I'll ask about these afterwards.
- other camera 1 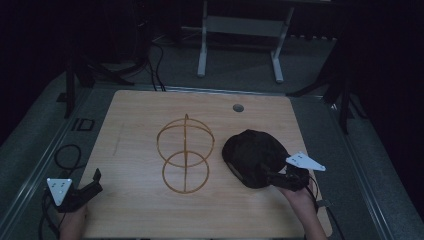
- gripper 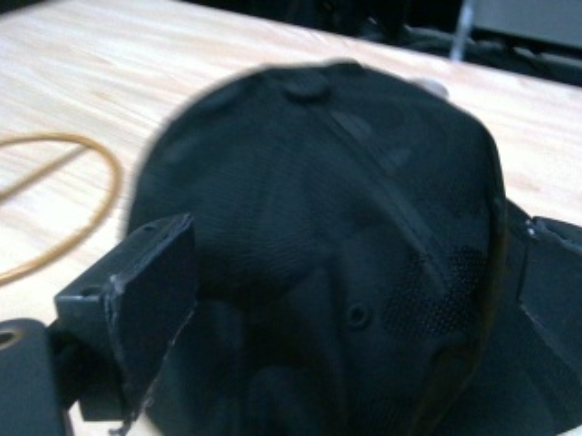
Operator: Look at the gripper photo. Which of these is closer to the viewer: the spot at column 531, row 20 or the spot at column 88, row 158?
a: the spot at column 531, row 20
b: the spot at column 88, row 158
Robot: b
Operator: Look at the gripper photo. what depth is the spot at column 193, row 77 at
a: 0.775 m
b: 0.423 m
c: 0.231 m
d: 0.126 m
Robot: b
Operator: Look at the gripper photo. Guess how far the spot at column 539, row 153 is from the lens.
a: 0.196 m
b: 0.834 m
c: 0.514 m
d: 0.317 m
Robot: d
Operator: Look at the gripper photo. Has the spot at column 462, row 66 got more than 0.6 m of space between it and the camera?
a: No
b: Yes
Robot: a
